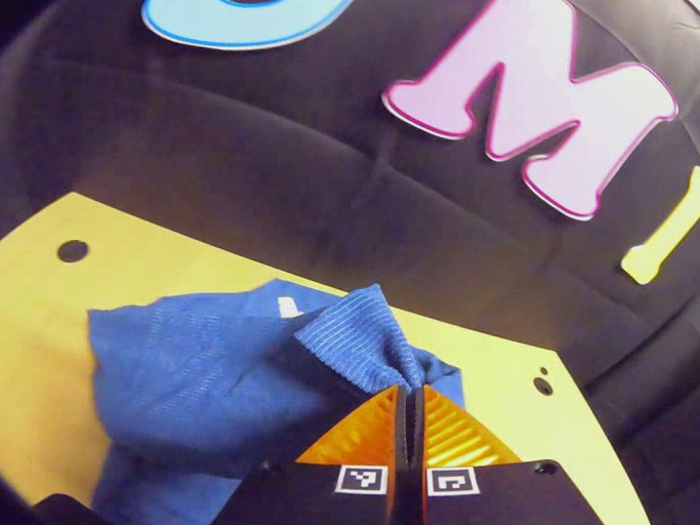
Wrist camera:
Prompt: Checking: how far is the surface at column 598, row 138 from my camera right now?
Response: 302 mm

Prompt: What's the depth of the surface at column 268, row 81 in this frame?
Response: 305 mm

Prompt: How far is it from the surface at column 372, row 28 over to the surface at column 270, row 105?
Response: 146 mm

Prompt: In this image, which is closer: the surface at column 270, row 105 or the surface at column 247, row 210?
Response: the surface at column 270, row 105

